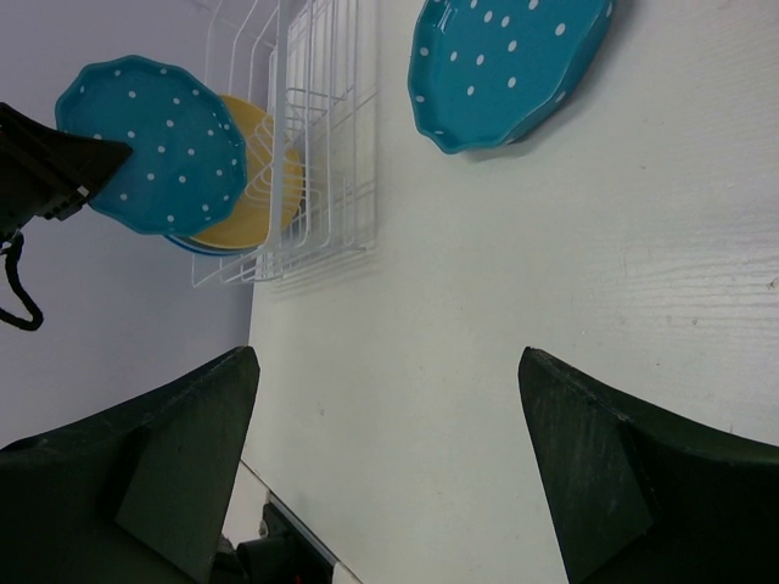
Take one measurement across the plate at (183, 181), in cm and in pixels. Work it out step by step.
Physical span ≈ 19.2 cm
Edges: (120, 59), (192, 234)
Span in pixels = √((192 − 120)² + (234 − 59)²) = 189 px
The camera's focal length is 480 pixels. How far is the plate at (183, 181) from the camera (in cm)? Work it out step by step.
Depth = focal length × physical span ÷ span in pixels = 480 × 19.2 ÷ 189 = 48.8 cm
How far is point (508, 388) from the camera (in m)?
0.328
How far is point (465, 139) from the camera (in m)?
0.373
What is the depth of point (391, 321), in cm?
45.3
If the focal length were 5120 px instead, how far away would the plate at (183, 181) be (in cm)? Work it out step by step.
Depth = focal length × physical span ÷ span in pixels = 5120 × 19.2 ÷ 189 = 520.1 cm
